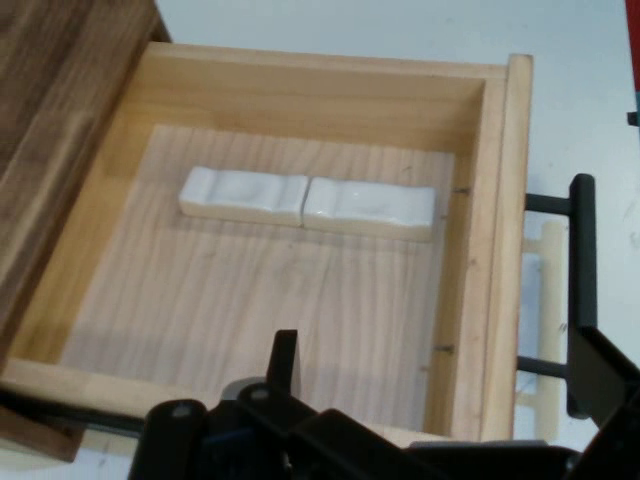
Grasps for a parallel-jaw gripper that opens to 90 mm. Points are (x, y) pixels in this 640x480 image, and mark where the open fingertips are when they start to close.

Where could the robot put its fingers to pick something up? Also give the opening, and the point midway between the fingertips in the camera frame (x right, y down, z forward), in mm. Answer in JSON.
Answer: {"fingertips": [[299, 238], [314, 174]], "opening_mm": 65, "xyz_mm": [-11, -29, 509]}

